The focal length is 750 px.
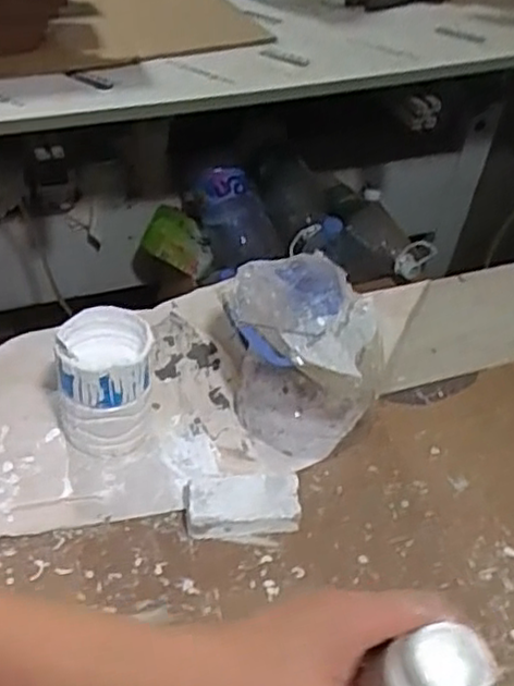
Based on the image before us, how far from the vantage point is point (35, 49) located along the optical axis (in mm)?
1158

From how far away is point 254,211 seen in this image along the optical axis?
1388mm

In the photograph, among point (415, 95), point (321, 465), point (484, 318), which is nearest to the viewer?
point (321, 465)

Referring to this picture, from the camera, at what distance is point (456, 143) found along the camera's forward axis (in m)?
1.667

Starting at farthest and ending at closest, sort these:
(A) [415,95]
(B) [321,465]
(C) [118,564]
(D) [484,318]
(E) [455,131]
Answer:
(E) [455,131], (A) [415,95], (D) [484,318], (B) [321,465], (C) [118,564]

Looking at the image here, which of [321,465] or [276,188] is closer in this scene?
[321,465]

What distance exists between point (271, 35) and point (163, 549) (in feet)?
3.010

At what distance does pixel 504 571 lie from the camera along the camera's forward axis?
0.489 m

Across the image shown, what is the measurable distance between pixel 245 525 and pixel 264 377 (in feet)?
0.458

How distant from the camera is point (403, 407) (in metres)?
0.590

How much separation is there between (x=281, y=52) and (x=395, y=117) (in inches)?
15.34

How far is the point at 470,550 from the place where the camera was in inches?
19.55

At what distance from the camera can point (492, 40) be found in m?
1.241

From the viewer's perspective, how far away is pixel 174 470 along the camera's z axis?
1.694 feet

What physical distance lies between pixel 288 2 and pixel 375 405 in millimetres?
922

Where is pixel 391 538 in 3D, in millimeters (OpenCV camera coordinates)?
(87, 129, 499)

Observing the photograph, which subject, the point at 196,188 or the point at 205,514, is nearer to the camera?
the point at 205,514

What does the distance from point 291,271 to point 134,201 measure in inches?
41.62

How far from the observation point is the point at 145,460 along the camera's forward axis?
52.2 cm

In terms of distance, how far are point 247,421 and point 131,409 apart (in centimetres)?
9.4

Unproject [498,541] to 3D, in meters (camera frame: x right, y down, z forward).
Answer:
(0.155, 0.131, 0.506)

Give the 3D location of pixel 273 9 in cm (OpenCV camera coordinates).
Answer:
(2.2, -54.9, 130.3)
